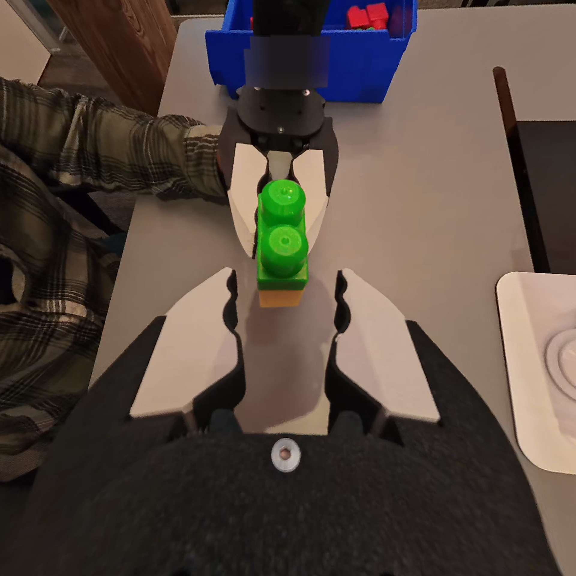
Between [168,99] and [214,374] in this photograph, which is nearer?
[214,374]

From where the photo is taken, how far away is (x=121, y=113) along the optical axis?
31.5 cm

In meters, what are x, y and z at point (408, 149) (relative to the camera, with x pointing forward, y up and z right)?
(0.382, 0.219, 0.191)

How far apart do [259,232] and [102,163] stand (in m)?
0.331

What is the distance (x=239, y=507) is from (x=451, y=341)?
34.0 cm

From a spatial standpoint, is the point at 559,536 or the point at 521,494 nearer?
the point at 521,494

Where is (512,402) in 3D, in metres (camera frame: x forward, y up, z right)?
(0.280, -0.132, 0.259)

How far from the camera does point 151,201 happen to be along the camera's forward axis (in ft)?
1.265

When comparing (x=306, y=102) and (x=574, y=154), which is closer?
(x=306, y=102)

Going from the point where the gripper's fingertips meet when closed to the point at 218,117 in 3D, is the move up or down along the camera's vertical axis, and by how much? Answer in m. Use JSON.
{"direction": "up", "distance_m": 0.289}

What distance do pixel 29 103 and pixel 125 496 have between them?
0.466 metres

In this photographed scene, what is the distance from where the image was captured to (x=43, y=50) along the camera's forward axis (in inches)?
61.34

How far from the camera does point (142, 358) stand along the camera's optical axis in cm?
7.4

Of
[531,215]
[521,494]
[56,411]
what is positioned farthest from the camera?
[56,411]

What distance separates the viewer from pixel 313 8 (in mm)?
137

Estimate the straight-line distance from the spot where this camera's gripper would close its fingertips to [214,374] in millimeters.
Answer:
84

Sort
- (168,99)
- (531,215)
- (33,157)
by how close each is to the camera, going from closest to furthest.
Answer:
(33,157) < (531,215) < (168,99)

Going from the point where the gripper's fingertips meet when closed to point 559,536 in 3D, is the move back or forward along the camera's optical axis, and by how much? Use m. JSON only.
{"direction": "forward", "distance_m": 0.105}

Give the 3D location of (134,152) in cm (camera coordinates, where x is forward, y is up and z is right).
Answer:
(31.7, 17.8, -20.2)

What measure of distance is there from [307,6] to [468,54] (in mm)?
492

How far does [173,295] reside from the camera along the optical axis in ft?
1.126

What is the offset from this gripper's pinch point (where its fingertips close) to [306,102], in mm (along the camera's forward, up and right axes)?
(59, 146, 16)

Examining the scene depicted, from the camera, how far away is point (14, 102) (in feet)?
0.948

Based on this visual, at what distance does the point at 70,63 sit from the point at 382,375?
2.572 m

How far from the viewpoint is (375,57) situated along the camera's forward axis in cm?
33.9

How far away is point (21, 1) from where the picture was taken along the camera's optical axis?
1.385 metres

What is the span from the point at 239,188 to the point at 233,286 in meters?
0.107
